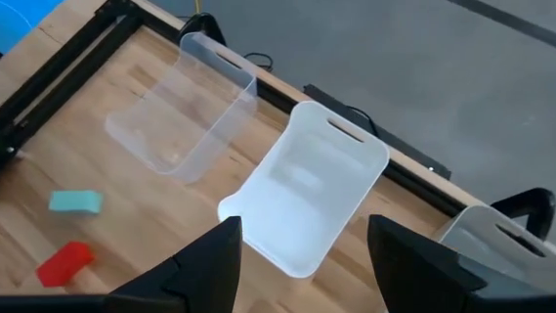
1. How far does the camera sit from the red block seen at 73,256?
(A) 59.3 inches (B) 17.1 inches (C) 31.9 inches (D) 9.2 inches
B
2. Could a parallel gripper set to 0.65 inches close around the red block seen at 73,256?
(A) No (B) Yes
A
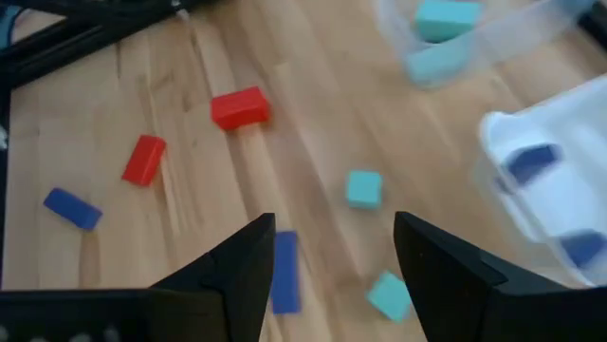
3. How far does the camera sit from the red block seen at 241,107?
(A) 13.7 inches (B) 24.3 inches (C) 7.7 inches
A
